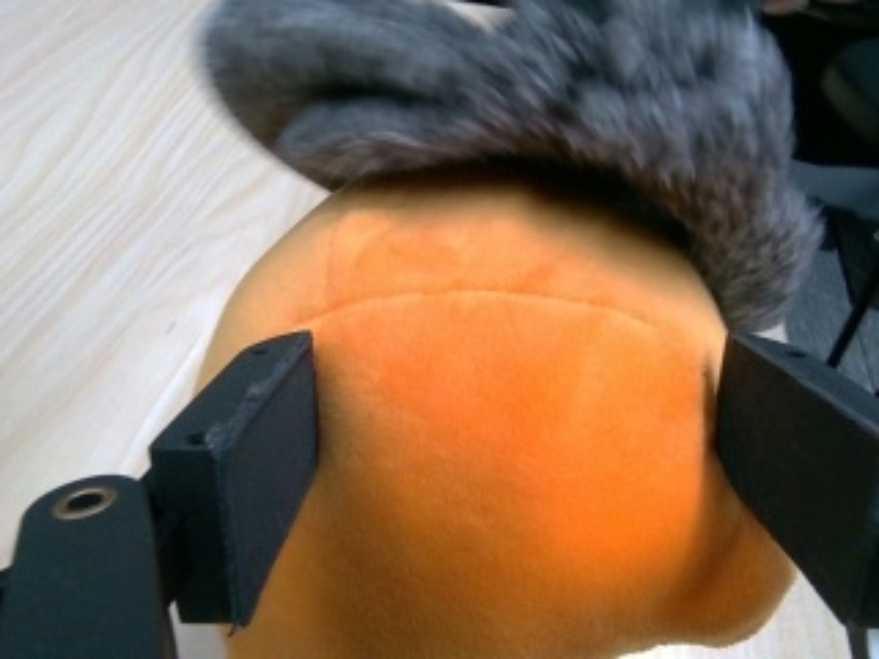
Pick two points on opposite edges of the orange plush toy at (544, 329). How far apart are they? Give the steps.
True size: about 8.6 cm
Opposite edges: (218, 329), (726, 329)
Size in the image = 726 - 218 = 508 px
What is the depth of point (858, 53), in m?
0.305
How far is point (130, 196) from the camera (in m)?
0.272
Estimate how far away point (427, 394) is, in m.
0.087
